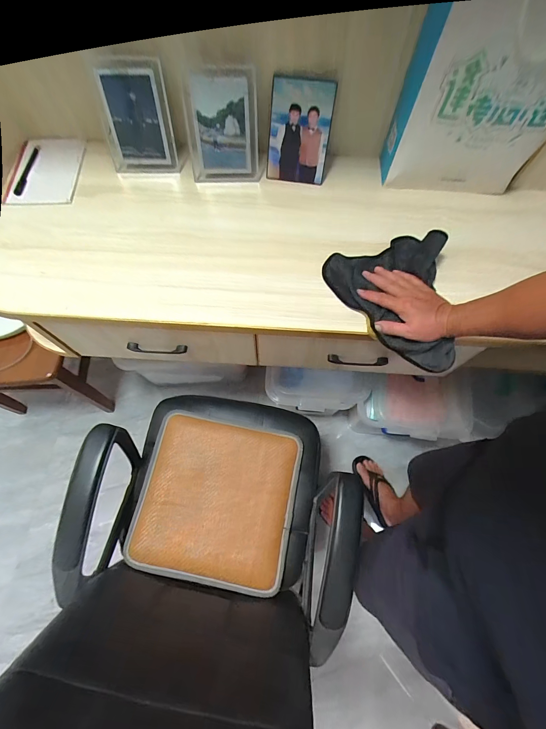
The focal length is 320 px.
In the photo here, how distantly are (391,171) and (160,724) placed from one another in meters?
0.998

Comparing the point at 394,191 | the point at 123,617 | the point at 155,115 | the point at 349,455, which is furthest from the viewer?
the point at 349,455

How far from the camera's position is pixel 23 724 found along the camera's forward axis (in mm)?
376

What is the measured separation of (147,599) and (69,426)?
3.057 ft

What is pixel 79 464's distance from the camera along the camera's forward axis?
27.26 inches

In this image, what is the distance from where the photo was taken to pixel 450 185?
70.1cm

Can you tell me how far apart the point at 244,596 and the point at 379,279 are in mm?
758

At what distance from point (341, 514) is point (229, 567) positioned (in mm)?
303

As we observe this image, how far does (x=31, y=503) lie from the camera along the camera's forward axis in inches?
48.13

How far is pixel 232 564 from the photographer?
74.6 centimetres

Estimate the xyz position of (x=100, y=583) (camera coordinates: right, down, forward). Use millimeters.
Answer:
(-344, 435, 636)

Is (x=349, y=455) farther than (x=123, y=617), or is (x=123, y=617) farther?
(x=349, y=455)

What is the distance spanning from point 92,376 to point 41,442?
32.0 cm

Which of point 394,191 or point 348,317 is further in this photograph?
point 394,191

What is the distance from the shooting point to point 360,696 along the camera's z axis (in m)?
1.033

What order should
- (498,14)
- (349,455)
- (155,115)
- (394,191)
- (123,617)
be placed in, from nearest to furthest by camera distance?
(498,14) → (123,617) → (155,115) → (394,191) → (349,455)

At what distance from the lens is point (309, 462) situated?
2.852 feet

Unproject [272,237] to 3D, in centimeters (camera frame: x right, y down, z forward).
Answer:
(-0.1, -26.2, 66.1)

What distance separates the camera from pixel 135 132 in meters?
0.685

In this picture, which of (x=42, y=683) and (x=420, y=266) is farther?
(x=420, y=266)

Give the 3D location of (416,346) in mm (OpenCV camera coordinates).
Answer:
(258, -32, 576)

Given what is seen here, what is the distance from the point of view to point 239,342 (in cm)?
67.1

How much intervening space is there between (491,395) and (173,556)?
104.1 cm
